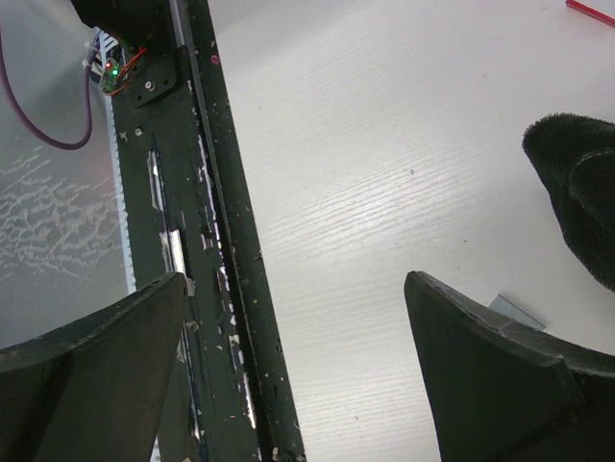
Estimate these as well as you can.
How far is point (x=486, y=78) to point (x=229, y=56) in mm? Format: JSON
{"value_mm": 259}
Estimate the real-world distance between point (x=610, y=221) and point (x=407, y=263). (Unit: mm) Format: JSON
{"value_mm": 153}
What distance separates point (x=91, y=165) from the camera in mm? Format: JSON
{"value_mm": 497}
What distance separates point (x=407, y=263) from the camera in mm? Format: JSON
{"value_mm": 330}
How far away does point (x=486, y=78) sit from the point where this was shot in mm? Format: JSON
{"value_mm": 326}
